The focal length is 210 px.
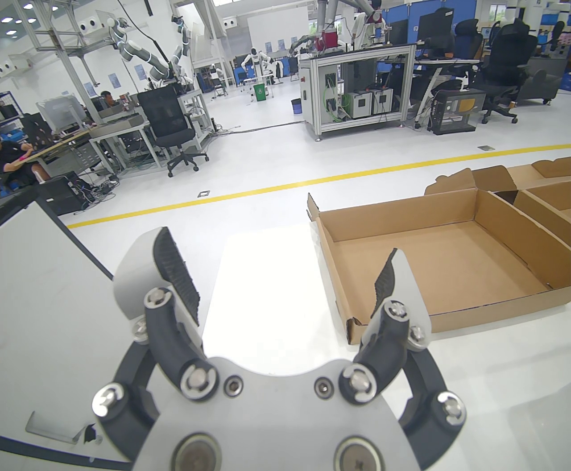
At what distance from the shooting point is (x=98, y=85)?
355.2 cm

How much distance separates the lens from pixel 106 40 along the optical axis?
9.406 feet

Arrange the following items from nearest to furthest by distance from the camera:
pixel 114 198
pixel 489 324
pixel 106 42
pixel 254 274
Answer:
pixel 489 324 → pixel 254 274 → pixel 114 198 → pixel 106 42

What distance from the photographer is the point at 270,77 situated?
6.03 m

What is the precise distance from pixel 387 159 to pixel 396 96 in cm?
150.0

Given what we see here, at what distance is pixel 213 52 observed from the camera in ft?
19.23

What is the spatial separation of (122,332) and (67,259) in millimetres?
233

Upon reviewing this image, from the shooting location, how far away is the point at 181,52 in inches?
142.25

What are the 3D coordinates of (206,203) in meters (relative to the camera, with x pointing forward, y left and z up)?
(2.170, 0.725, 0.351)

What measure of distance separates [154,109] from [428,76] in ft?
12.12

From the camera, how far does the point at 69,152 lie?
2858 mm

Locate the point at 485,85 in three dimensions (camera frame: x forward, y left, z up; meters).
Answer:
(2.572, -2.792, 2.046)

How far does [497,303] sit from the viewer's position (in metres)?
0.23

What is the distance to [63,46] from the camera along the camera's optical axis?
263.2 cm

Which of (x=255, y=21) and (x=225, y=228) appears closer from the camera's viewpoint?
(x=225, y=228)

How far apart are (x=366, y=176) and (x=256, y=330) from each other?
2.07 m

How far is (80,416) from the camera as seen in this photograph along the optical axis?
1.324 feet

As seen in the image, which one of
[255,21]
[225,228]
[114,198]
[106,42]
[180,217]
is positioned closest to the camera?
[225,228]

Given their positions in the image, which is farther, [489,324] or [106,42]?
[106,42]

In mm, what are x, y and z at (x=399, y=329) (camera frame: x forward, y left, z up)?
(73, -42, -32)

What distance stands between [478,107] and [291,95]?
4025 mm

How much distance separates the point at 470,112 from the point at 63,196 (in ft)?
16.80

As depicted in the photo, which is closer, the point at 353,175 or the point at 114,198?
the point at 353,175
